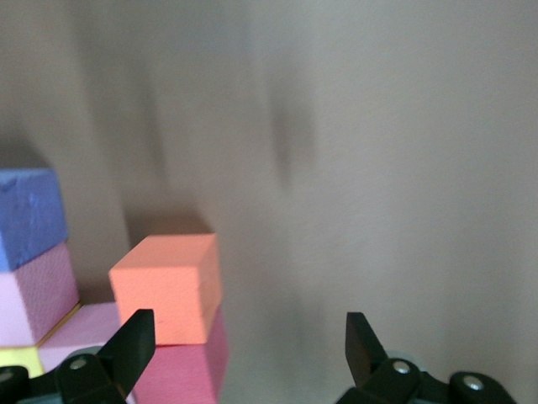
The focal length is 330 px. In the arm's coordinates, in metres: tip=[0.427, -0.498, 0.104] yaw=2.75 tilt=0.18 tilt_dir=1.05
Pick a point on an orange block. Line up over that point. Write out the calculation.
Orange block: at (165, 286)
Going straight down, the gripper lands at: (262, 245)
Offset right in the image ≈ -0.062 m
Offset up in the image ≈ -0.004 m
Image right, in the arm's axes = (cos(yaw), sin(yaw)) = (cos(2.75), sin(2.75)) = (-0.924, 0.382)
Image up, in the arm's axes = (-sin(yaw), cos(yaw)) = (-0.382, -0.924)
Move = offset right * image right + offset up * image up = -0.062 * (-0.924, 0.382) + (-0.004) * (-0.382, -0.924) = (0.059, -0.020) m
Goal = tip + move = (0.427, -0.498) + (0.059, -0.020) = (0.486, -0.518) m
Length of the move = sqrt(0.059^2 + (-0.020)^2) = 0.062 m
Lined up before the move (within 0.02 m)? 0.062 >= 0.02, so no
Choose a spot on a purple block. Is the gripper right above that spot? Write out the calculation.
Purple block: at (29, 215)
Going straight down, the gripper lands at: (262, 245)
Offset right in the image ≈ -0.166 m
Offset up in the image ≈ 0.040 m
Image right, in the arm's axes = (cos(yaw), sin(yaw)) = (cos(2.75), sin(2.75)) = (-0.924, 0.382)
Image up, in the arm's axes = (-sin(yaw), cos(yaw)) = (-0.382, -0.924)
Move = offset right * image right + offset up * image up = -0.166 * (-0.924, 0.382) + 0.040 * (-0.382, -0.924) = (0.138, -0.100) m
Goal = tip + move = (0.427, -0.498) + (0.138, -0.100) = (0.565, -0.598) m
Length of the move = sqrt(0.138^2 + (-0.100)^2) = 0.170 m
Lined up (within 0.02 m)? 0.170 >= 0.02, so no
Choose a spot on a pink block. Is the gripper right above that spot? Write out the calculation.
Pink block: at (34, 295)
Going straight down, the gripper lands at: (262, 245)
Offset right in the image ≈ -0.166 m
Offset up in the image ≈ -0.018 m
Image right, in the arm's axes = (cos(yaw), sin(yaw)) = (cos(2.75), sin(2.75)) = (-0.924, 0.382)
Image up, in the arm's axes = (-sin(yaw), cos(yaw)) = (-0.382, -0.924)
Move = offset right * image right + offset up * image up = -0.166 * (-0.924, 0.382) + (-0.018) * (-0.382, -0.924) = (0.160, -0.047) m
Goal = tip + move = (0.427, -0.498) + (0.160, -0.047) = (0.587, -0.545) m
Length of the move = sqrt(0.160^2 + (-0.047)^2) = 0.167 m
Lined up (within 0.02 m)? 0.167 >= 0.02, so no
